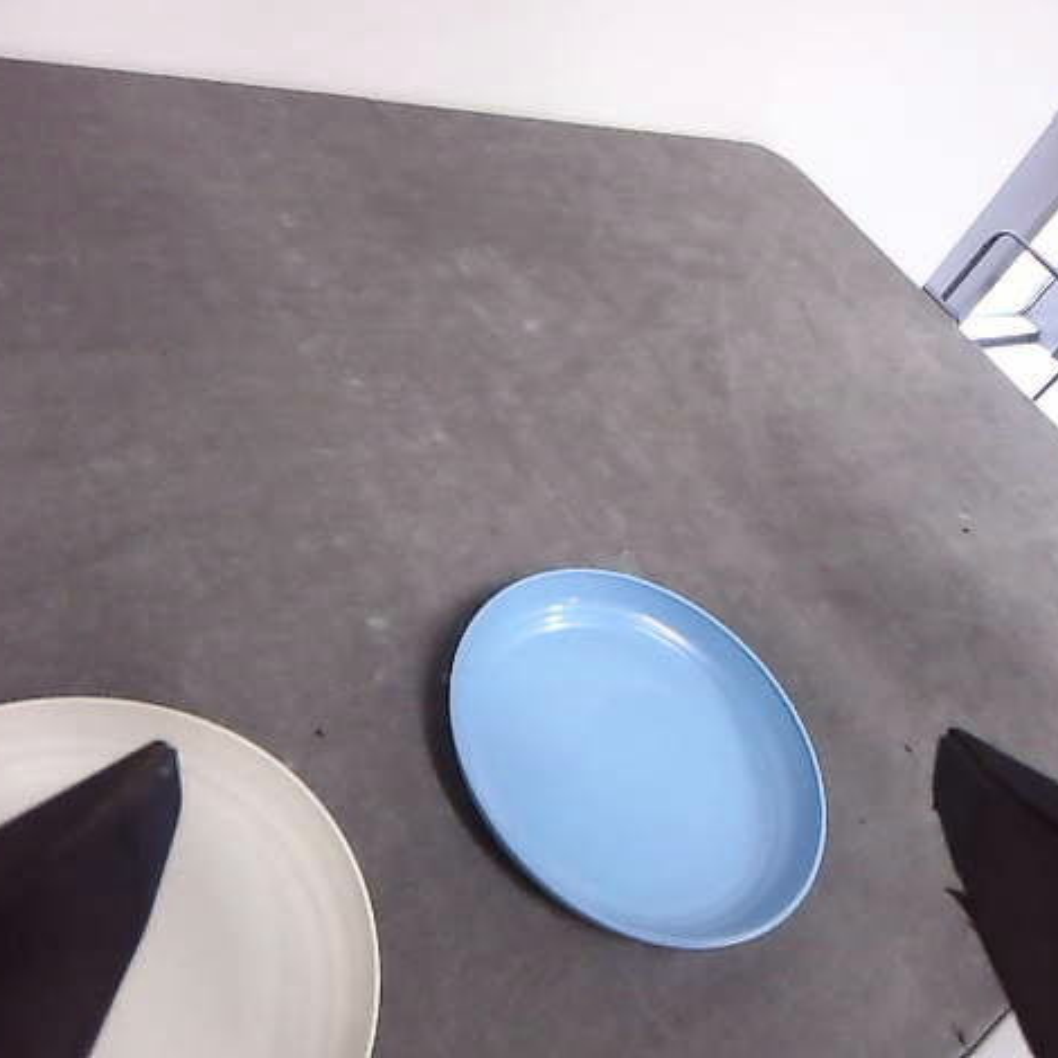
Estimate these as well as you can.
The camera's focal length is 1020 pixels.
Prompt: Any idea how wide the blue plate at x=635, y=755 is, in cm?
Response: 19.7

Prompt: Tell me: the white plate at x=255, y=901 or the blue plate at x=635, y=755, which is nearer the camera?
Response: white plate

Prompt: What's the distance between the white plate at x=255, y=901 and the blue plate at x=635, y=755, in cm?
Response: 19.0

